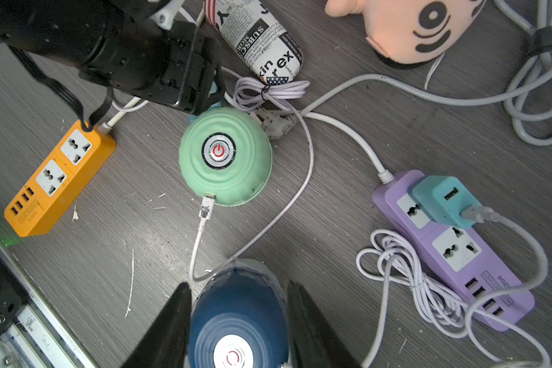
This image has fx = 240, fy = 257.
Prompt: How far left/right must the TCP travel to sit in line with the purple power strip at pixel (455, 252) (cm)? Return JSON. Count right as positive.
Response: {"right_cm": 21.2}

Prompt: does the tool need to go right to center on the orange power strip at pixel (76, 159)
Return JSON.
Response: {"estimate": false}

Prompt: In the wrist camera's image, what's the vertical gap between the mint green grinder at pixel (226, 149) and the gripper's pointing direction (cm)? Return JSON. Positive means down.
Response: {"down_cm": -0.9}

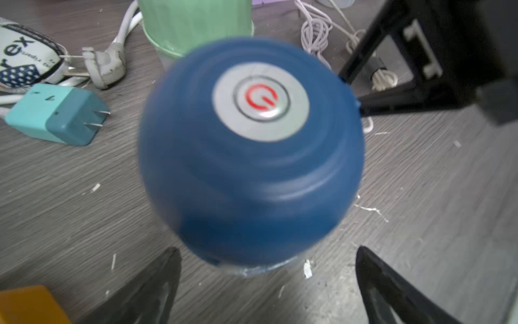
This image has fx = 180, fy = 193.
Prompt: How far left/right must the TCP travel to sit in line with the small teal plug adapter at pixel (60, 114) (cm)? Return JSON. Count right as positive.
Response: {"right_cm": -15.7}

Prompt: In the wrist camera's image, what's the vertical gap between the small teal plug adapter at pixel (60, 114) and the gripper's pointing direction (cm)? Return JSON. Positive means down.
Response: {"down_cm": -5.2}

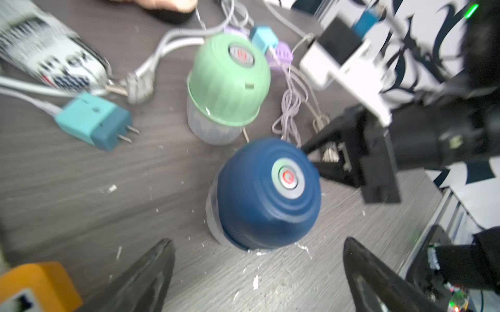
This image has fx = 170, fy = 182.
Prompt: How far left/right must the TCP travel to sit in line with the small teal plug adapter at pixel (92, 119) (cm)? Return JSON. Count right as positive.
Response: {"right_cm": -15.6}

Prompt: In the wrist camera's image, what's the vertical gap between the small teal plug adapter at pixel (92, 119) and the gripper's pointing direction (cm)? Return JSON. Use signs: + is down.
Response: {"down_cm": -3.7}

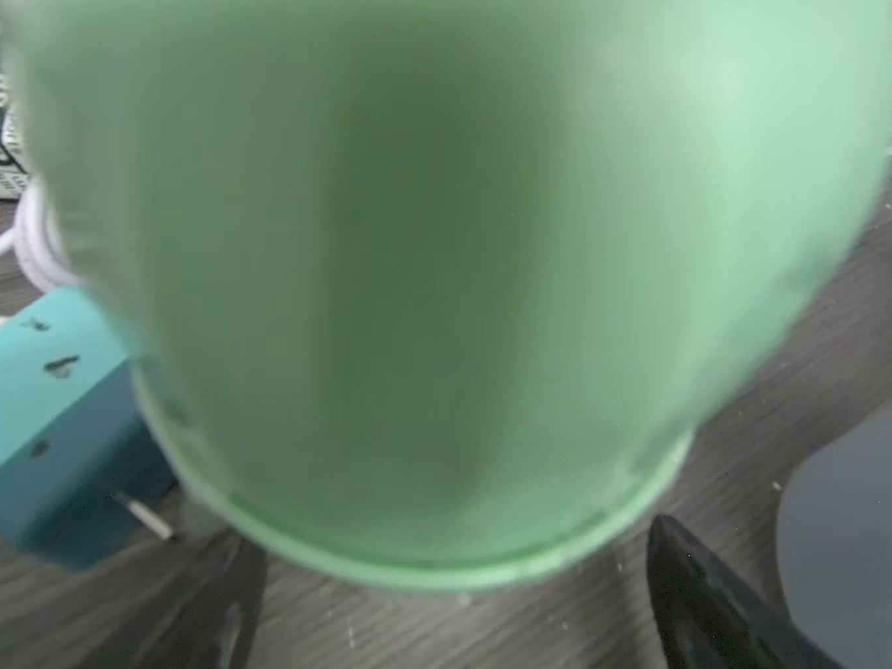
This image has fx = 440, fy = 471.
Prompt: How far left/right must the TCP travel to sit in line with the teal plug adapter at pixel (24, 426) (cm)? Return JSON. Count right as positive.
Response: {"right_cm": -7.6}

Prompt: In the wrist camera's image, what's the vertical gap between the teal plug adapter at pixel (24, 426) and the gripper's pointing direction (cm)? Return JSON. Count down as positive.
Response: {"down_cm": -3.2}

